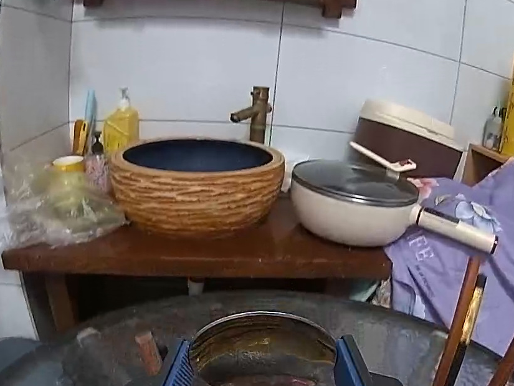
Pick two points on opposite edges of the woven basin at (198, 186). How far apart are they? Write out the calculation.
True span ≈ 34.6 cm
Edge pixels: (111, 188), (280, 188)
Span in the image = 280 - 111 = 169 px
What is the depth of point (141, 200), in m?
0.691
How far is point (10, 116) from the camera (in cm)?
62.1
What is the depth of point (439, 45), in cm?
99.6
